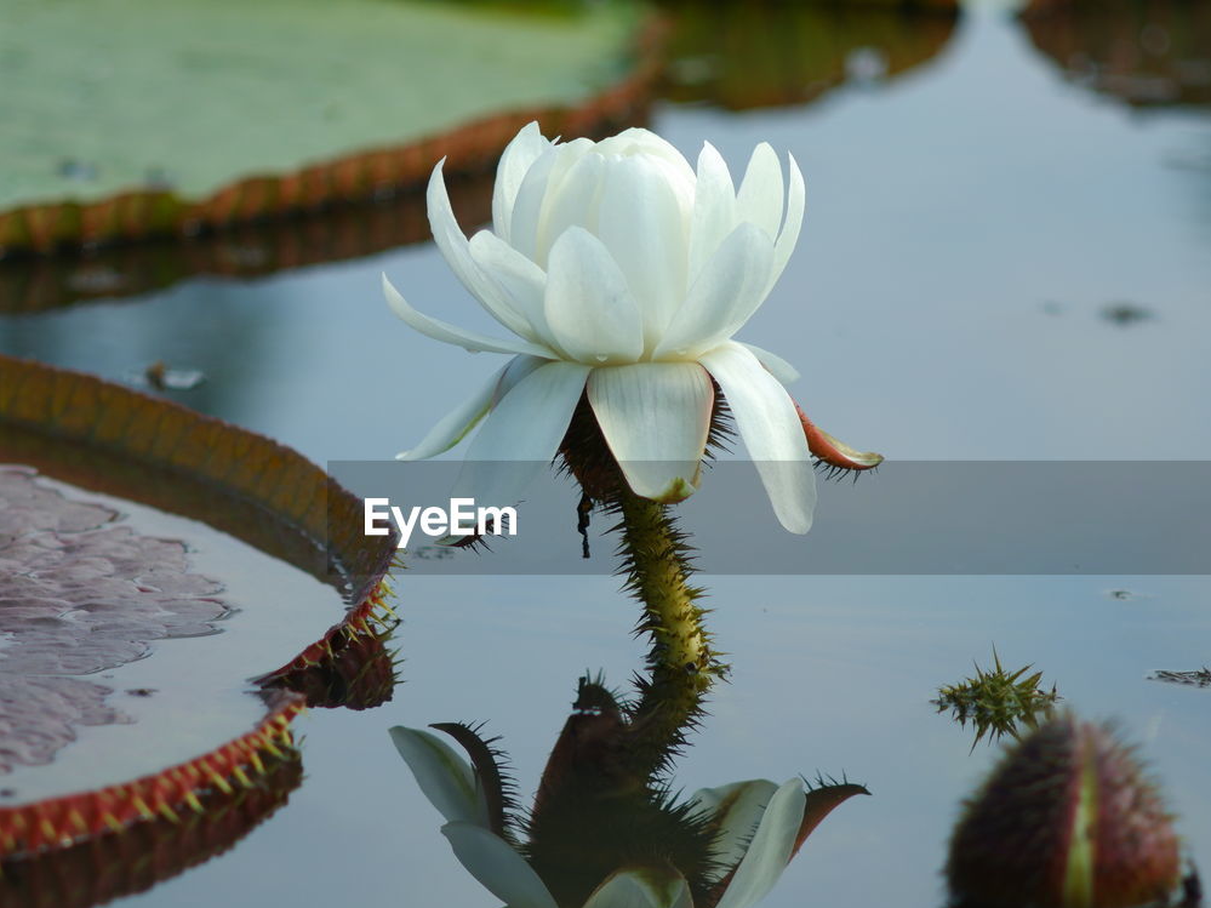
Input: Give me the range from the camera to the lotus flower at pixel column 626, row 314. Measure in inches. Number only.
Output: 49.4
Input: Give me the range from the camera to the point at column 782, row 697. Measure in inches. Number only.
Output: 53.1
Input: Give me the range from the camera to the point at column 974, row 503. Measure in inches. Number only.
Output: 64.2
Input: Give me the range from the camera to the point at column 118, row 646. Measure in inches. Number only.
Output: 53.0
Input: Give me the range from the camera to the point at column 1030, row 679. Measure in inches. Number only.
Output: 52.8
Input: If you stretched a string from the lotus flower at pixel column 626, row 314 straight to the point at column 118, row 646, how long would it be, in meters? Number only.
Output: 0.335
